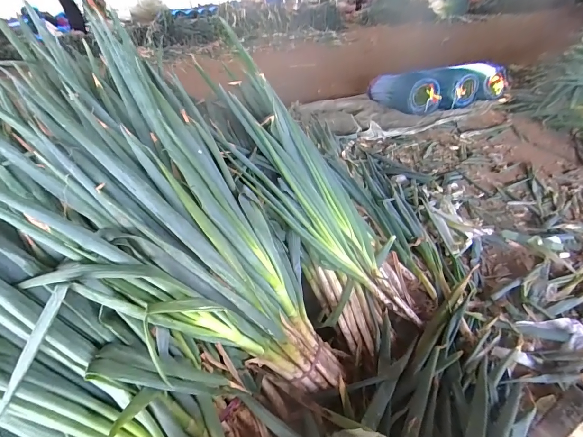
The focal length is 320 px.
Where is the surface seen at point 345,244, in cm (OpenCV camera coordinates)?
(16.4, 7.9, 97.4)

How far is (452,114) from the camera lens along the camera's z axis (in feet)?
7.772

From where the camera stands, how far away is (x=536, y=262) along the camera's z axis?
1.218 metres

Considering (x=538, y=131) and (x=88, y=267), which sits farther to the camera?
(x=538, y=131)

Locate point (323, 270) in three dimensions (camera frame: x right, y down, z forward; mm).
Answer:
(93, 152, 937)

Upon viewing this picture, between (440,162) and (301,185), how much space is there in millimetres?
1260

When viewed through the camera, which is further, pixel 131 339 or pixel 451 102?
pixel 451 102

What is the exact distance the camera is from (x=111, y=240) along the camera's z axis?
540 mm

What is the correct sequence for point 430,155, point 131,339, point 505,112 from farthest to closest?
point 505,112, point 430,155, point 131,339

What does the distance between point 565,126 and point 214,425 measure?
2.383 metres

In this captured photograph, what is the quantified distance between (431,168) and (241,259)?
4.895ft

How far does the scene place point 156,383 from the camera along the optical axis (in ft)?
1.874

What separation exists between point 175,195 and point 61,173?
177 millimetres

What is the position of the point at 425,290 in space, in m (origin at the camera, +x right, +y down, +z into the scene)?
(0.453, 0.242, 1.089)

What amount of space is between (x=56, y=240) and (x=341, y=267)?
27.19 inches

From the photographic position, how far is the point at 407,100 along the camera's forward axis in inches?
95.32

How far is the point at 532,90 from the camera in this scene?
211.5cm

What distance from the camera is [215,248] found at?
2.018 feet

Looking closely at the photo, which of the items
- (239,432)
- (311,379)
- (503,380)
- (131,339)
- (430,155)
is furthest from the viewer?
(430,155)

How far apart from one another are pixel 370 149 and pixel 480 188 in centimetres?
68.6

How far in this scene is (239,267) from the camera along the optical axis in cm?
65.0

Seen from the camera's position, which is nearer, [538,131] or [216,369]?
[216,369]

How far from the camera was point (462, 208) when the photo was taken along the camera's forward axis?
1494mm
